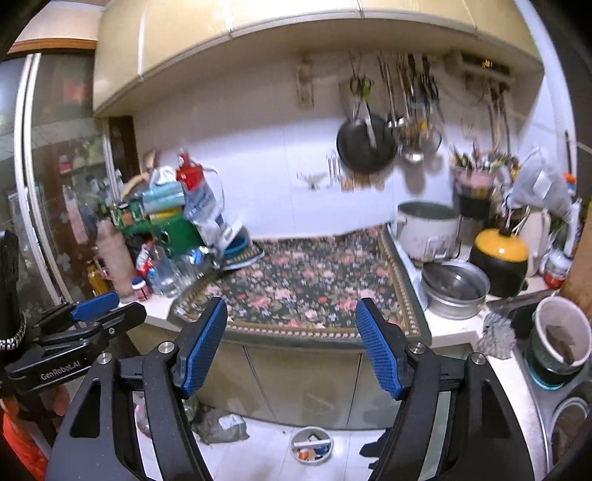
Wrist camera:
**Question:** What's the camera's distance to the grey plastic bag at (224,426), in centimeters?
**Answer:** The camera is 84.5 cm from the grey plastic bag at (224,426).

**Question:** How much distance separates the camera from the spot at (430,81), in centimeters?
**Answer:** Roughly 56.6 cm from the viewpoint.

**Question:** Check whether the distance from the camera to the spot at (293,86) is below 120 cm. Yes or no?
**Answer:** yes

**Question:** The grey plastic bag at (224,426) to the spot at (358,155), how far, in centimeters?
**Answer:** ~138.6 cm

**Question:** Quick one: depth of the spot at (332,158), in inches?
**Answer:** Looks like 34.2 in.

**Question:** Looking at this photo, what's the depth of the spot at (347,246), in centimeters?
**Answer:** Its depth is about 97.0 cm.

